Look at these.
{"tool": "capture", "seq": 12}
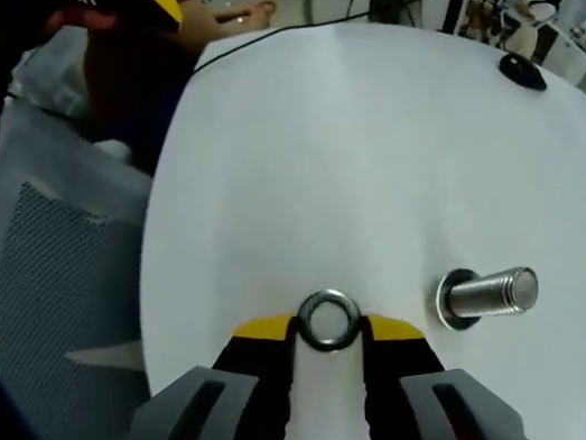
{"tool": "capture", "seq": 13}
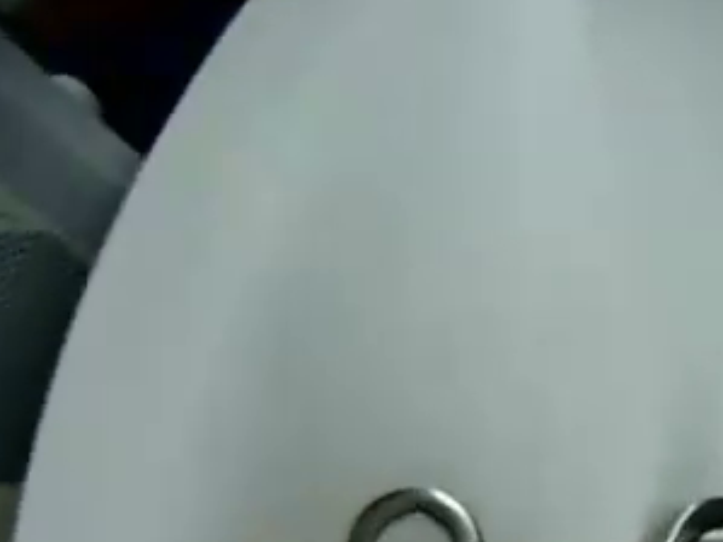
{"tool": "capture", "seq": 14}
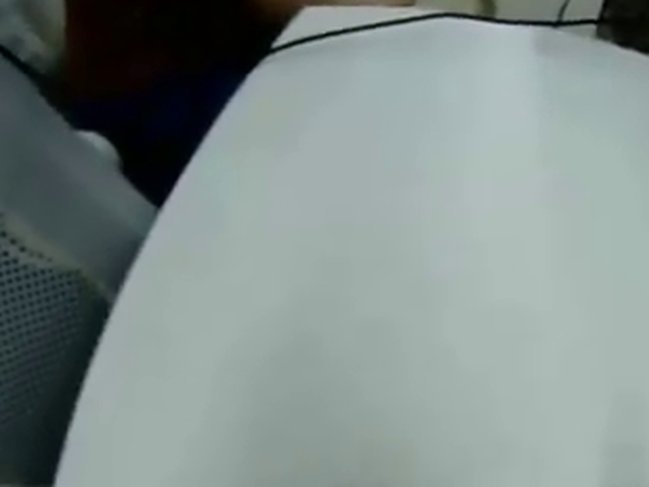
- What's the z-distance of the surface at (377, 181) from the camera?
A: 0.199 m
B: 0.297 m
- A
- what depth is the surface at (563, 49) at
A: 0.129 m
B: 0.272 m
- B
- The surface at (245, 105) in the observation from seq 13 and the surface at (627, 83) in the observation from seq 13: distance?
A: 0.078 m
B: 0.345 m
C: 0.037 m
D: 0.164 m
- D
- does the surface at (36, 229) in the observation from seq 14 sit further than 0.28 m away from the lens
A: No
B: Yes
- A
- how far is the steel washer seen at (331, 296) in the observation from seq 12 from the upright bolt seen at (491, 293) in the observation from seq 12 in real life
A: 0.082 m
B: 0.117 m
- A
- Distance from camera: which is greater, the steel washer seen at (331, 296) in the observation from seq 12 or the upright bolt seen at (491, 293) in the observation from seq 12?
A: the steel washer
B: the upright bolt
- A
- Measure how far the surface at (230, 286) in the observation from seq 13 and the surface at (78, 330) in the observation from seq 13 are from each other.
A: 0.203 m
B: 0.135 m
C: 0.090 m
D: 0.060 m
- D
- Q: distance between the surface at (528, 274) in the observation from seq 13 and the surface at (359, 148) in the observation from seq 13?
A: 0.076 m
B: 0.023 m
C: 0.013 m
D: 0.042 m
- A
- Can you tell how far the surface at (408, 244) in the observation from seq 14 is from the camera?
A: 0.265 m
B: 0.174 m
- B
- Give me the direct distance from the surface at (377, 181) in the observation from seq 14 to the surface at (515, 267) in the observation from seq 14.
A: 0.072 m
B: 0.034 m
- A
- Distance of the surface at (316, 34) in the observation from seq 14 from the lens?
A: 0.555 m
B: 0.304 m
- B
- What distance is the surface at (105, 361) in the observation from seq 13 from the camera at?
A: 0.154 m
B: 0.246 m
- A
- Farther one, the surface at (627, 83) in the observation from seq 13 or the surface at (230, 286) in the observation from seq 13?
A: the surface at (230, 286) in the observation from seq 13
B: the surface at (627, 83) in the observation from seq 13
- B
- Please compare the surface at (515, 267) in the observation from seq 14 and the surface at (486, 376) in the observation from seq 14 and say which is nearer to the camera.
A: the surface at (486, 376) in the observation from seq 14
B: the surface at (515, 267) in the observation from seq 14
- A
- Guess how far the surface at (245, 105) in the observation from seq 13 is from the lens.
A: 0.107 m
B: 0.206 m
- B
